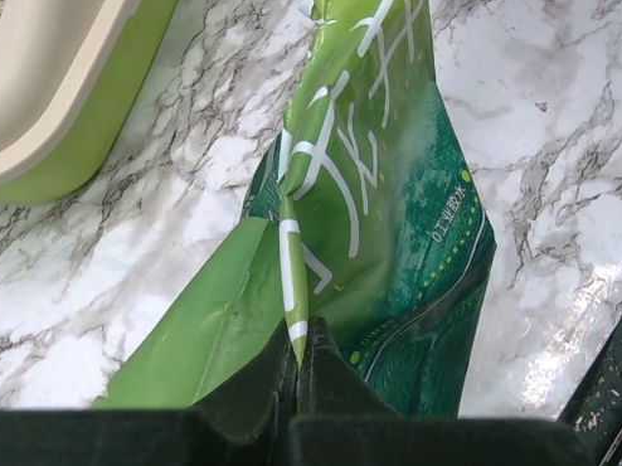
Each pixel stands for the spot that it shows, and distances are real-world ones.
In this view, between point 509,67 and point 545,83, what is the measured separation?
0.027 meters

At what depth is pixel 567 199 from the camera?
0.303 metres

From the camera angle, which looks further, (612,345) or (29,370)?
(29,370)

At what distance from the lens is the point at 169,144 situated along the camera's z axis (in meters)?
0.350

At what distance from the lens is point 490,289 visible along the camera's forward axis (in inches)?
11.41

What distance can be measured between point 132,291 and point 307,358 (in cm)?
23.8

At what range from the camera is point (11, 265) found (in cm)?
33.4

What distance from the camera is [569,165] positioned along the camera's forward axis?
0.310 meters

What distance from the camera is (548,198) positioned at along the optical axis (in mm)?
304

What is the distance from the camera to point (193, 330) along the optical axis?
163mm

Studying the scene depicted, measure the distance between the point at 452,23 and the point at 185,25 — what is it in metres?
0.197

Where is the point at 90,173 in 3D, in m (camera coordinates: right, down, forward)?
(-0.146, -0.039, 0.334)

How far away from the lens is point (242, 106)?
0.354 m

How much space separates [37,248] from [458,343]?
0.921ft

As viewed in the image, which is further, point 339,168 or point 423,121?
point 423,121

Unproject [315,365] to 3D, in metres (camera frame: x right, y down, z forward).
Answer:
(0.001, 0.028, 0.102)

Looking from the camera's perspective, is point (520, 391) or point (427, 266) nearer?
point (427, 266)

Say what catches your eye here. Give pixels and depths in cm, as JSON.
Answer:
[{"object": "litter box", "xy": [34, 85], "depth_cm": 26.4}, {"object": "bag", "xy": [387, 248], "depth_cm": 16.2}]
